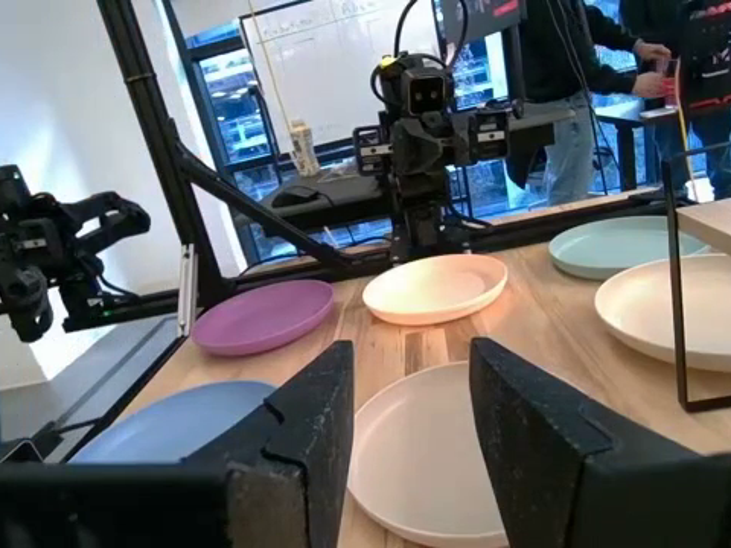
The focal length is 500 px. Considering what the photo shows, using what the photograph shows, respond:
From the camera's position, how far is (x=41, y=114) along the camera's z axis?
9.927 feet

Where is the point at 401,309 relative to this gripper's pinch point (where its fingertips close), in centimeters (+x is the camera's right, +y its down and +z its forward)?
(3.5, 2.7, 52.0)

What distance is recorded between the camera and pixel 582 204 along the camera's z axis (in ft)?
2.676

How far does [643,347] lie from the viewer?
1.319ft

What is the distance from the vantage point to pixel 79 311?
33.81 inches

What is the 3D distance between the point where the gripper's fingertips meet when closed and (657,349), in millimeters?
360

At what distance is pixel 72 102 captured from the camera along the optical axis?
121.77 inches

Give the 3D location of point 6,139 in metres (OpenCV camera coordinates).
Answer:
(-2.097, -0.788, 2.866)

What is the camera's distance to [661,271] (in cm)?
51.7

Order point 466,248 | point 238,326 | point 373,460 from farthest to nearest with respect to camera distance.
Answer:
point 466,248
point 238,326
point 373,460

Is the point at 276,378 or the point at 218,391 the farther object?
the point at 276,378

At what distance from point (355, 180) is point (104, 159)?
2.608 m

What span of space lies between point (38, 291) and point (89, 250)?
112mm

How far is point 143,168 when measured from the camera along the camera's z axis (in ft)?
10.605

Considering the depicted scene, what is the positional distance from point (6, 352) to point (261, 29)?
8.212 ft

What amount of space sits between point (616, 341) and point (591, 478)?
0.448 meters

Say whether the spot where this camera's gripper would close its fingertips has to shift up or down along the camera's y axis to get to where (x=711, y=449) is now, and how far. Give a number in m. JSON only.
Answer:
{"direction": "down", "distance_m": 0.095}

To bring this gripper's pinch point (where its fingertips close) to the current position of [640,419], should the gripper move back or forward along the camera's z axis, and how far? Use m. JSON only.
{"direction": "forward", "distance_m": 0.245}

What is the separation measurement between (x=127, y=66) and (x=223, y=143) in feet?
9.659

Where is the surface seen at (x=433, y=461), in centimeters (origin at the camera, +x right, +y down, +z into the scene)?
(5.0, 13.8, 36.1)

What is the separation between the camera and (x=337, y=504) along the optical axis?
3.15 inches

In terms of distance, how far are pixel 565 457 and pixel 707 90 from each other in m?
2.743

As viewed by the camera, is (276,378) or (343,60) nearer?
(276,378)

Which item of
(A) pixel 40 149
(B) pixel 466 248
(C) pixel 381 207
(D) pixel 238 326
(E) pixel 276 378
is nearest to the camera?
(E) pixel 276 378

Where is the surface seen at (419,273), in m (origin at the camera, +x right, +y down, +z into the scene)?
(0.078, -0.001, 0.715)

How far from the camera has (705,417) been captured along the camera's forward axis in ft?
1.119

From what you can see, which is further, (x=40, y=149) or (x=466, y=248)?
(x=40, y=149)
